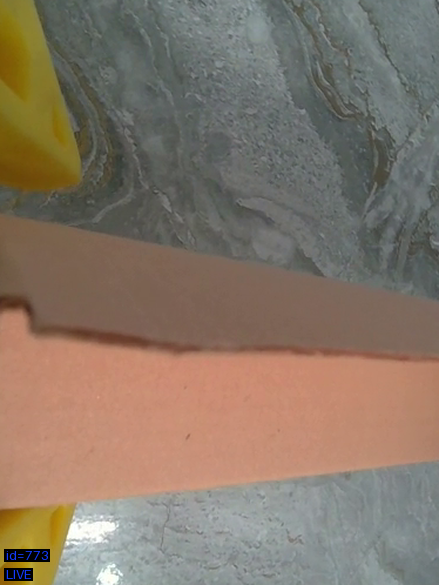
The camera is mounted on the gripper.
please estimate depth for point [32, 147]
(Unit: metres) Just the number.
0.075
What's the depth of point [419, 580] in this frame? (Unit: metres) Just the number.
0.291
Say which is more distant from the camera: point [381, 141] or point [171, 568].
point [381, 141]
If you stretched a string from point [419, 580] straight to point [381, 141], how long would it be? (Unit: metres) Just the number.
0.279
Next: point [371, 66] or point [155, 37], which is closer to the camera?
point [155, 37]
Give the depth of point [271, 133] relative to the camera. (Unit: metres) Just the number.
0.210
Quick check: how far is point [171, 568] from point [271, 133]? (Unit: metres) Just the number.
0.197
